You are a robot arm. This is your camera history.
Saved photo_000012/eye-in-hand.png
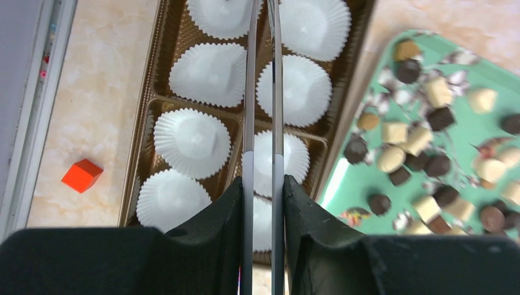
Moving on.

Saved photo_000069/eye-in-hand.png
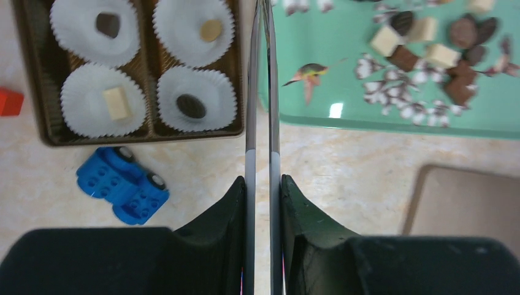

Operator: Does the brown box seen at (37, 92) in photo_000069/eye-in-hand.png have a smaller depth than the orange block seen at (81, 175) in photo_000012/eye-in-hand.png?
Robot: yes
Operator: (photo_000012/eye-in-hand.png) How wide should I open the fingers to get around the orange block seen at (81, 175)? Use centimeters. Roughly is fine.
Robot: about 3 cm
